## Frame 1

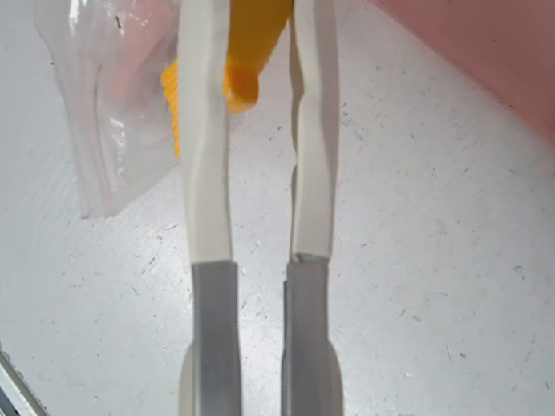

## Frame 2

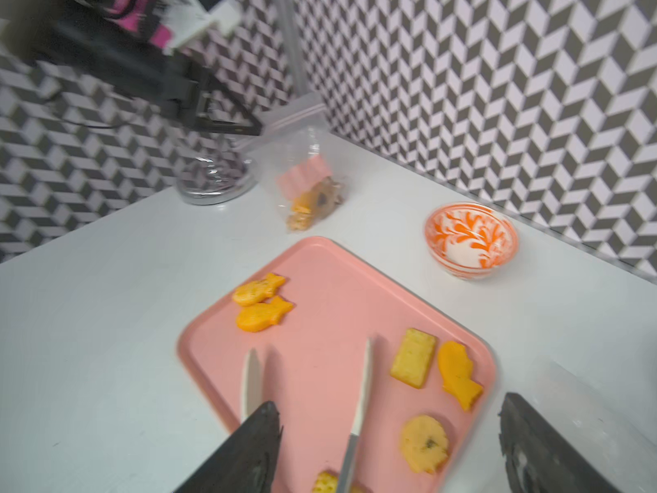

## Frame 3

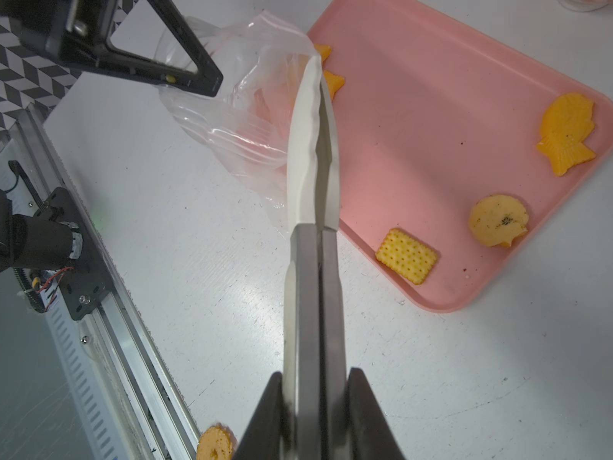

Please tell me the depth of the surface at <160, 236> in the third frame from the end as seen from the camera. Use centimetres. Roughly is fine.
Close to 26 cm.

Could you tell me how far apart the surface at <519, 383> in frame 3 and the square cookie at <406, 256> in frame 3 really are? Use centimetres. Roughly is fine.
Around 12 cm.

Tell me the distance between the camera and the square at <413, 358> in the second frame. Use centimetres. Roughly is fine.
Somewhere near 28 cm.

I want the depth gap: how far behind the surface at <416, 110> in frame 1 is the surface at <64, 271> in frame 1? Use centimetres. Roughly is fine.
I'd say 4 cm.

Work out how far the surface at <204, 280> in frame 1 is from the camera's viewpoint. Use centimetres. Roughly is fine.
About 9 cm.

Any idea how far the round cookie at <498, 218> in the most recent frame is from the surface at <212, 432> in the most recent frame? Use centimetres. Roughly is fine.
About 33 cm.

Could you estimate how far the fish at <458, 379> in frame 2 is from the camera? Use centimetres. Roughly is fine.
Approximately 26 cm.

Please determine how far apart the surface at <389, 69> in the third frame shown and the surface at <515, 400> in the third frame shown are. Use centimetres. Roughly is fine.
Somewhere around 31 cm.

